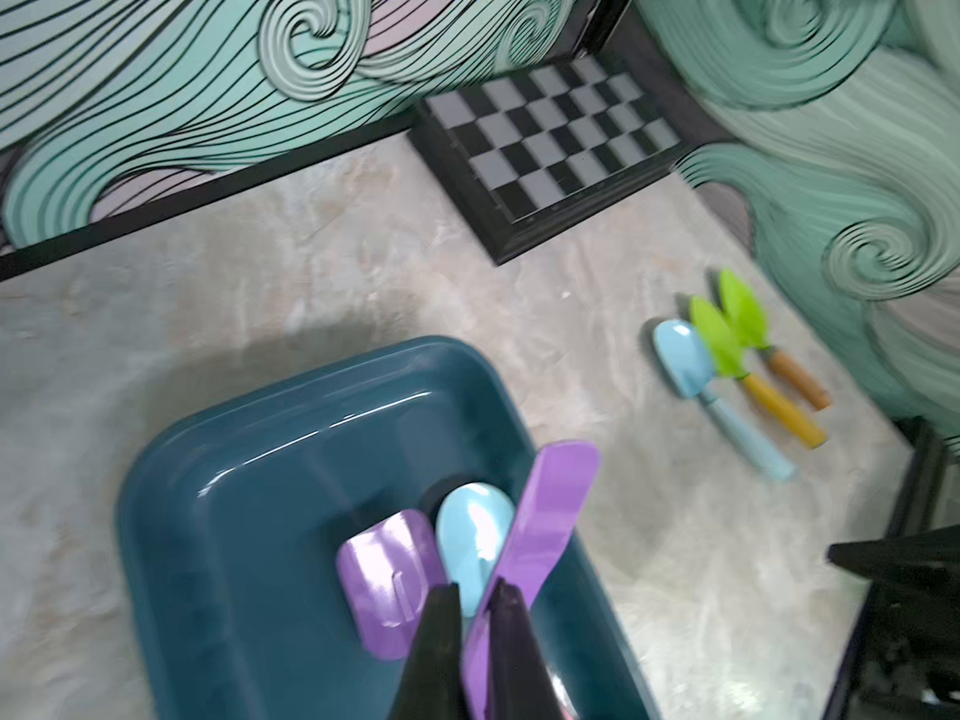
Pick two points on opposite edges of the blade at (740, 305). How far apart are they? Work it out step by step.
Actual span: about 10.2 cm
Edge pixels: (724, 270), (760, 347)
Span in pixels = sqrt((760 - 724)^2 + (347 - 270)^2) = 85 px
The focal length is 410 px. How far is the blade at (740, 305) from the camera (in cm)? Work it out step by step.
Depth = focal length * actual span / span in pixels = 410 * 10.2 / 85 = 49.2 cm
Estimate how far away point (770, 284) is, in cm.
57.8
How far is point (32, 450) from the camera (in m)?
0.268
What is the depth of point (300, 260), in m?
0.367
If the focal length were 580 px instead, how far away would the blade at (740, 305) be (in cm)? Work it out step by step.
Depth = focal length * actual span / span in pixels = 580 * 10.2 / 85 = 69.6 cm
